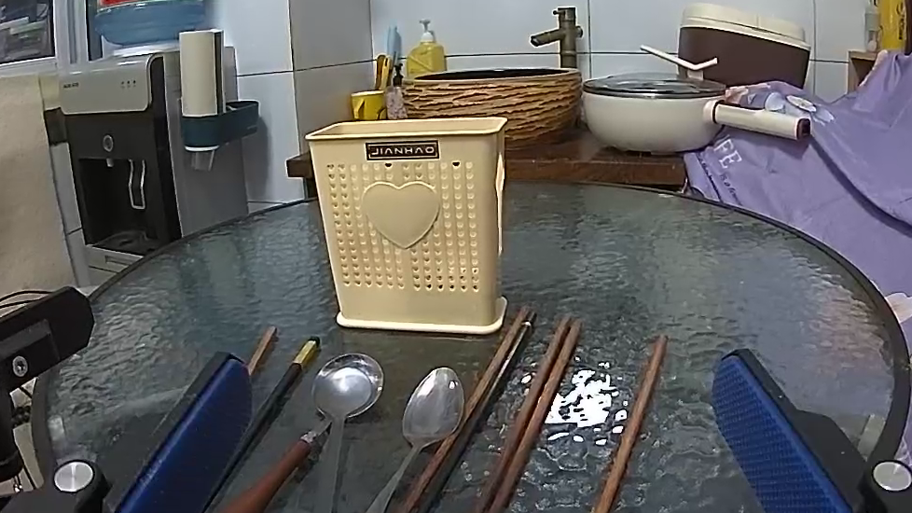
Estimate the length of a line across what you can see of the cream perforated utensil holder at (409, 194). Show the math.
Real size ~ 13.5 cm
Edges: (324, 226), (501, 226)
Size in pixels = 501 - 324 = 177 px
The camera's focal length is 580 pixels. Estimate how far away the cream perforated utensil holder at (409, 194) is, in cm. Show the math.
Depth = focal length * real size / size in pixels = 580 * 13.5 / 177 = 44.2 cm
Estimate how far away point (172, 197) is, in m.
1.049
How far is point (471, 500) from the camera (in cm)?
26.0
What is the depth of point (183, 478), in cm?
7.9
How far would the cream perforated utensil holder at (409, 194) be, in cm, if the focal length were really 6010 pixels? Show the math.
Depth = focal length * real size / size in pixels = 6010 * 13.5 / 177 = 458.4 cm
